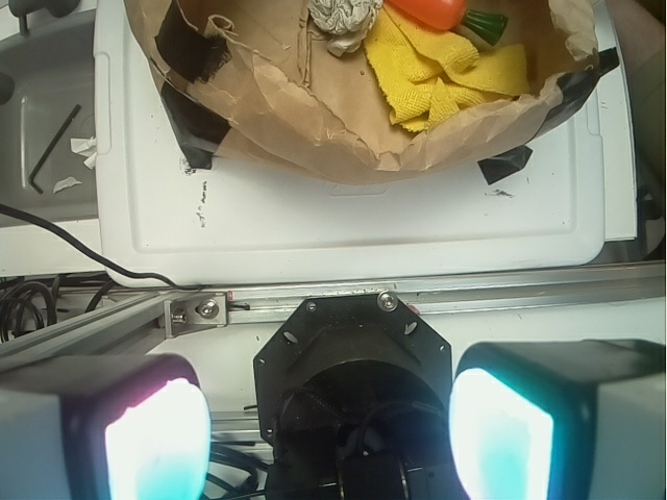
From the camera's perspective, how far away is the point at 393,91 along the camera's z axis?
0.852ft

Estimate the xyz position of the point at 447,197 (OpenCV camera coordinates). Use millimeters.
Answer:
(97, -42, 254)

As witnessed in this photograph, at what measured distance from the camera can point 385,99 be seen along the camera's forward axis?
0.27 m

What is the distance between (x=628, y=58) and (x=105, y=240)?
1.486ft

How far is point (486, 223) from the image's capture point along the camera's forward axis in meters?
0.25

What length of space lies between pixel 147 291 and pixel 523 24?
1.196 feet

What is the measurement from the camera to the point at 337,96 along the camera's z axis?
271mm

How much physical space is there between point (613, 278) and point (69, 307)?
17.08 inches

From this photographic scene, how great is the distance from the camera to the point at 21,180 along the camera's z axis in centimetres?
28.5

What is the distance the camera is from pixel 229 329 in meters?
0.26

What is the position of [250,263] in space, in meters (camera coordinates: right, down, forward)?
(-0.051, 0.006, 0.263)

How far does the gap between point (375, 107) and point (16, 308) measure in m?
0.35

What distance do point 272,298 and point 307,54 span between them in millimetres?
190

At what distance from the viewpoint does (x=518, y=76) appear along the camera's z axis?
9.90 inches

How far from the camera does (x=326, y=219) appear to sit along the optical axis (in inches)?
10.21

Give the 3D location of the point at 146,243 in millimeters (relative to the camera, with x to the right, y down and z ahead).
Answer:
(-134, -9, 268)

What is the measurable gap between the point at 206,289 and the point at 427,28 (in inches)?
10.45

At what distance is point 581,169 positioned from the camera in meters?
0.25
